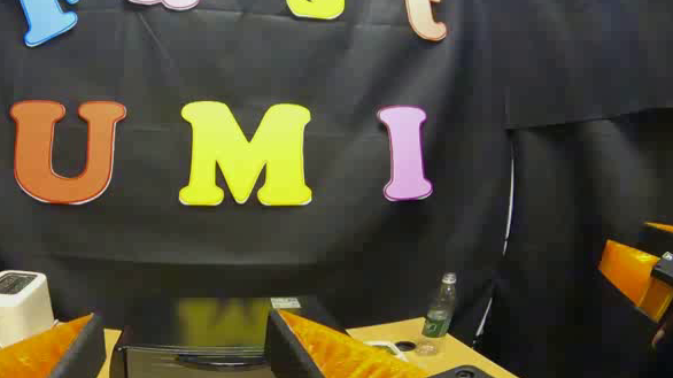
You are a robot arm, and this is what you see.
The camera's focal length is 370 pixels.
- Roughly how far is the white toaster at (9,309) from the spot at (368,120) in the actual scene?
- 0.934 m.
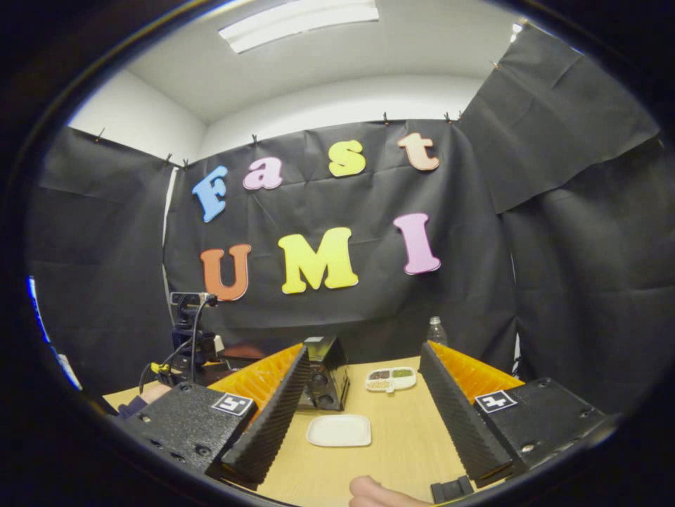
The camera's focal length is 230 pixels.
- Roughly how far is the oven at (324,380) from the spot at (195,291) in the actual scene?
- 0.981 m.
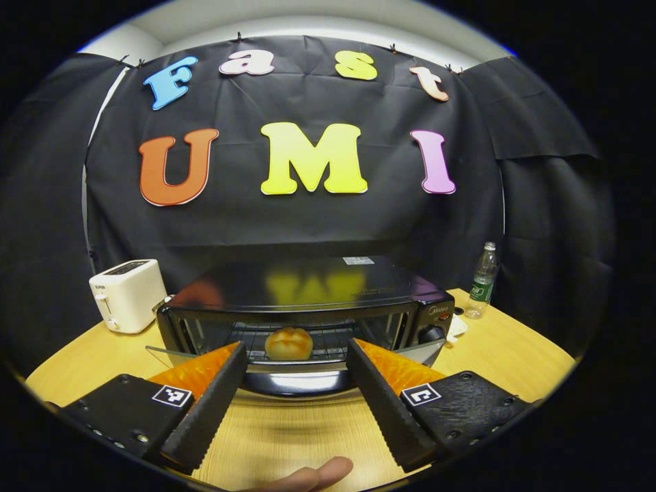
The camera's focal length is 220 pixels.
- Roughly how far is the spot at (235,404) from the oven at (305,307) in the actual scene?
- 0.213 m.
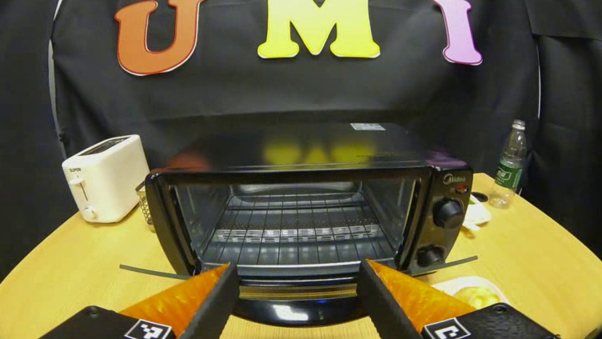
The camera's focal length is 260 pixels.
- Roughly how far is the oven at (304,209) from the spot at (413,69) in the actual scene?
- 0.529 m.
